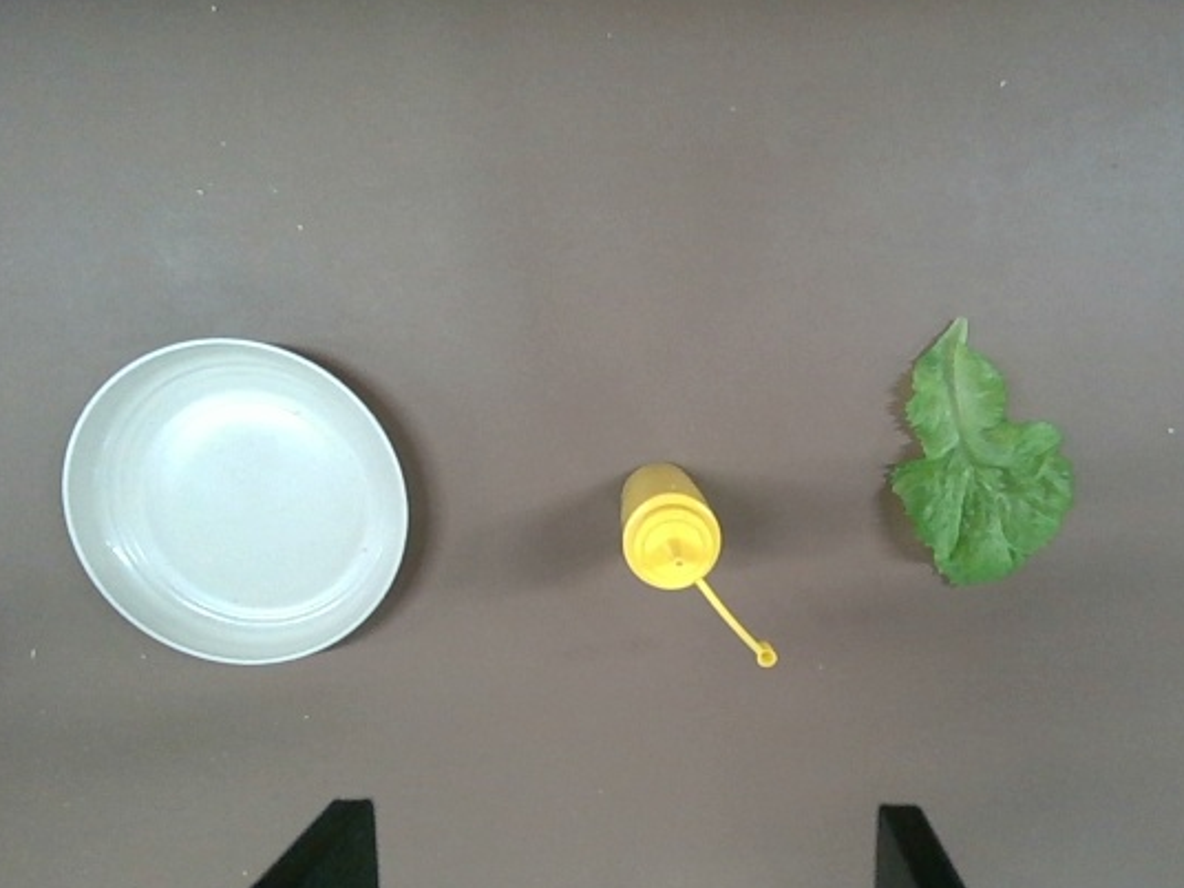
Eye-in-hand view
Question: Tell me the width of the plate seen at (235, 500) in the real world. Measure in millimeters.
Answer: 198 mm.

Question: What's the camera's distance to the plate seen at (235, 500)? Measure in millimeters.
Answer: 524 mm.

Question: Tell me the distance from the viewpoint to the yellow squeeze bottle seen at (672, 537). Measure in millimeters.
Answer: 402 mm.

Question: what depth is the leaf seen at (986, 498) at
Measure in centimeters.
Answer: 56 cm.

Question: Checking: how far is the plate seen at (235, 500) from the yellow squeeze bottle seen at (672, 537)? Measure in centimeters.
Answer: 30 cm.

